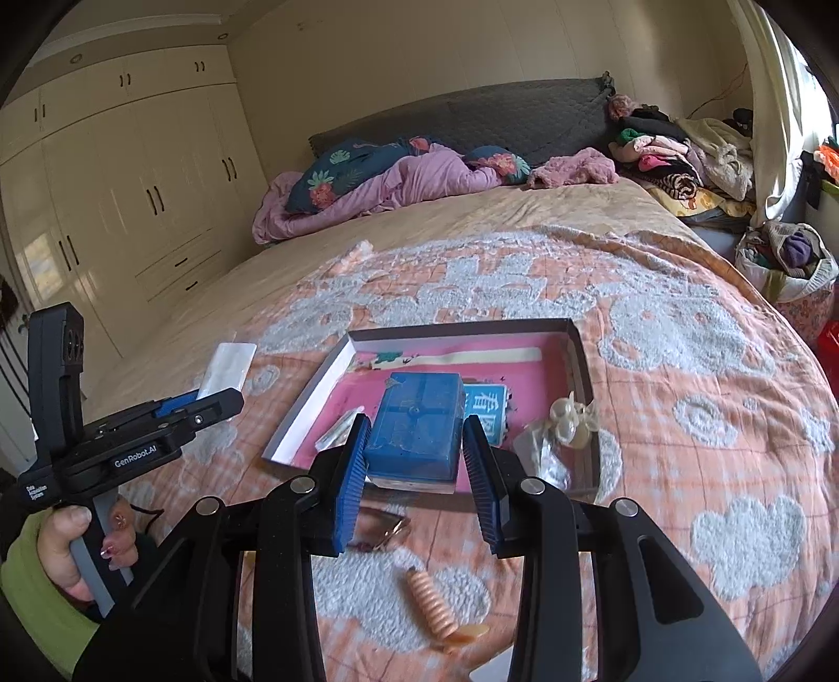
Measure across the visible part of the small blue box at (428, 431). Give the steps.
True size ≈ 3.1 cm
Edges: (372, 425), (460, 435)
Size in the image = √((460 - 372)² + (435 - 425)²) = 89 px
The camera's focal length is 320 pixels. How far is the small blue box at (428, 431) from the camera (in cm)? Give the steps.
Distance from the camera = focal length × true size / size in the image = 320 × 3.1 / 89 = 11.1 cm
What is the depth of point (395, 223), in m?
1.180
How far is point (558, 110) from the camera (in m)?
1.385
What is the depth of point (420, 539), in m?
0.228
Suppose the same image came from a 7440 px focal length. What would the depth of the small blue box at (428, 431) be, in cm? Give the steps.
Distance from the camera = focal length × true size / size in the image = 7440 × 3.1 / 89 = 259.1 cm
